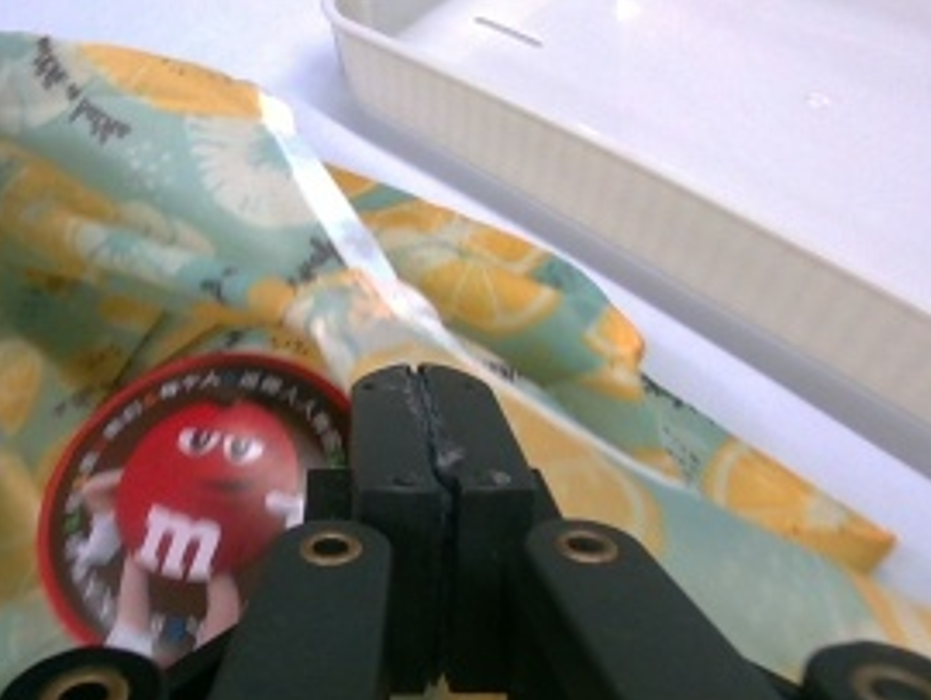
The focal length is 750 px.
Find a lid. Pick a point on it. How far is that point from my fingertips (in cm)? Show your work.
Where the fingertips would meet: at (429, 463), depth ~ 11.2 cm
Lid: at (194, 494), depth ~ 13.0 cm
Ahead = object depth - fingertip depth = 13.0 - 11.2 = 1.8 cm
Right of the fingertips ~ -3.9 cm
Down from the fingertips ~ 0.7 cm
Distance = sqrt(ahead**2 + right**2 + down**2) = sqrt(1.8**2 + (-3.9)**2 + 0.7**2) = 4.4 cm
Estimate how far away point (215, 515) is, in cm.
12.8
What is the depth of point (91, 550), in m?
0.129
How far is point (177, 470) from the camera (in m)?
0.133
